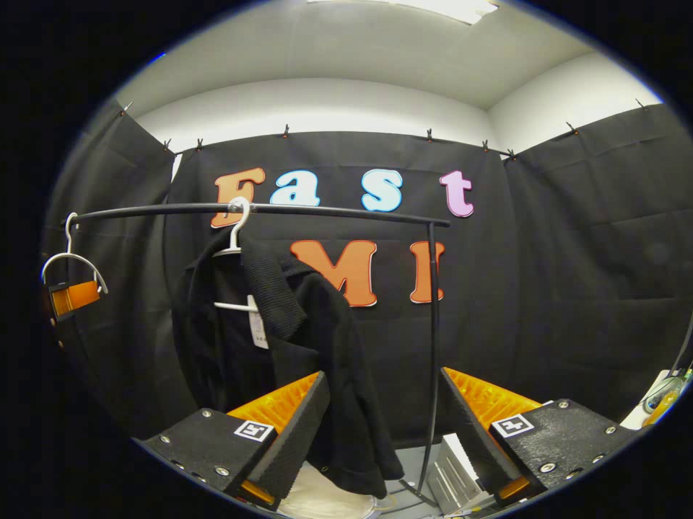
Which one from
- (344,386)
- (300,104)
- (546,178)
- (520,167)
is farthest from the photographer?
(300,104)

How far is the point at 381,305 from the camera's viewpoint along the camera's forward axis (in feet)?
3.38

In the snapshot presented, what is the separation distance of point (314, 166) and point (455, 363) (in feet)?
4.69

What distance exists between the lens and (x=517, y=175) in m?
1.14

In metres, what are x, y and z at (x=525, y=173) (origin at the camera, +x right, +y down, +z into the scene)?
(1.176, -0.683, 1.085)

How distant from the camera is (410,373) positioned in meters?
1.01

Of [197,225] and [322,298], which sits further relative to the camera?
[197,225]

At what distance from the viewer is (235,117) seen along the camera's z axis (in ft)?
4.09

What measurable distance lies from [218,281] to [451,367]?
120.6 cm

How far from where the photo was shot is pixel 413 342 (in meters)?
1.03

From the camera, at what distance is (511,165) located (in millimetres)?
1181

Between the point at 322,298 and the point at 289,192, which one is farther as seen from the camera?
the point at 289,192

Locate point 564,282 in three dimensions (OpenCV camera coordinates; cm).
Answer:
(111.2, 12.8, 77.1)

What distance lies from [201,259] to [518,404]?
417 mm

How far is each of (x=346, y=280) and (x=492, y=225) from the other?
2.935 feet

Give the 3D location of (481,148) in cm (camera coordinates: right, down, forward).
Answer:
(88.4, -88.5, 119.2)

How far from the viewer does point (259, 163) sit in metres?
1.12

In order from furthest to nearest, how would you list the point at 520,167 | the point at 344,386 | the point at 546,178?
the point at 520,167 → the point at 546,178 → the point at 344,386

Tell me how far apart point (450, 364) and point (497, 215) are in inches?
39.76

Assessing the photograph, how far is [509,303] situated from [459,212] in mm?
681

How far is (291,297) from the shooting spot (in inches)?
10.55

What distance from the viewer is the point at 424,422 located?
0.98 metres

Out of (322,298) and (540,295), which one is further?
(540,295)
